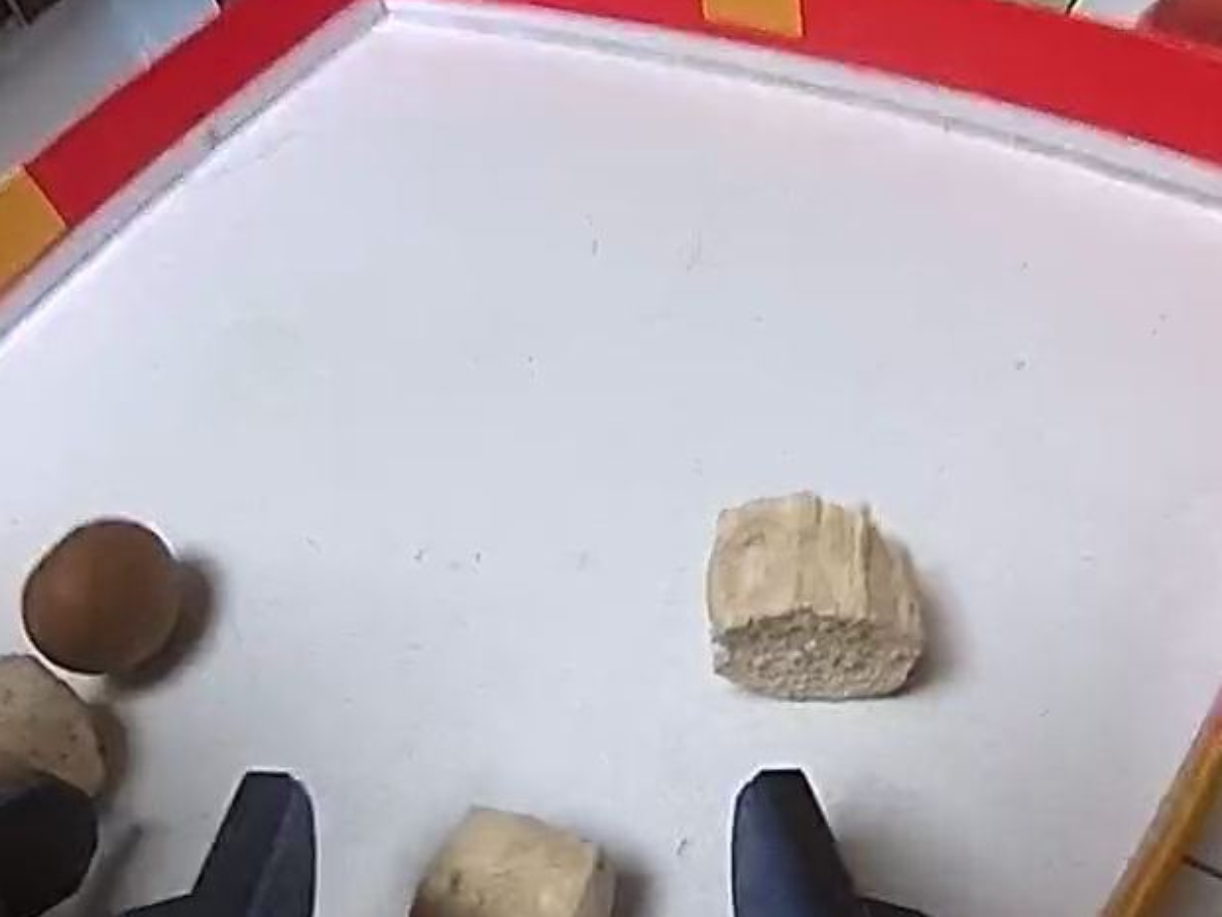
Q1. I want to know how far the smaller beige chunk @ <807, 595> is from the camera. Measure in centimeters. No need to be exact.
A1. 13 centimeters

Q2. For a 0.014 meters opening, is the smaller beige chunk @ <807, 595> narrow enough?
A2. no

